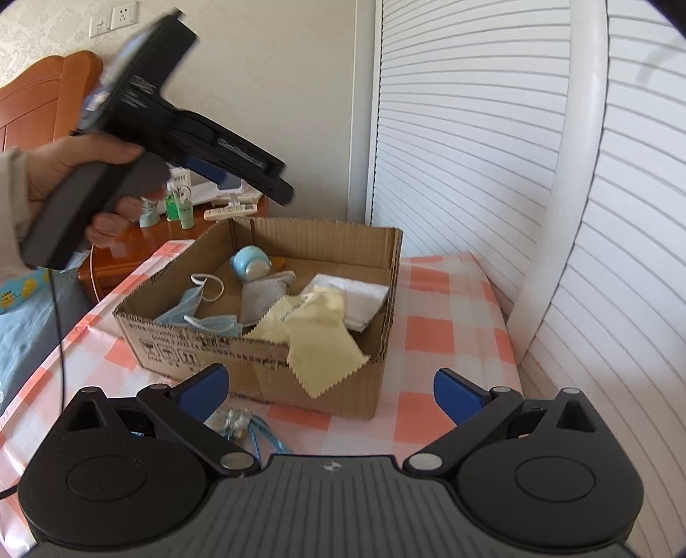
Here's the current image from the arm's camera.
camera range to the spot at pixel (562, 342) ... 28.1 centimeters.
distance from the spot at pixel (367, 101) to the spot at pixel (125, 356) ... 91.4 centimeters.
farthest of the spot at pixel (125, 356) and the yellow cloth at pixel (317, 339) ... The spot at pixel (125, 356).
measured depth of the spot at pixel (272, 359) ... 22.9 centimeters.
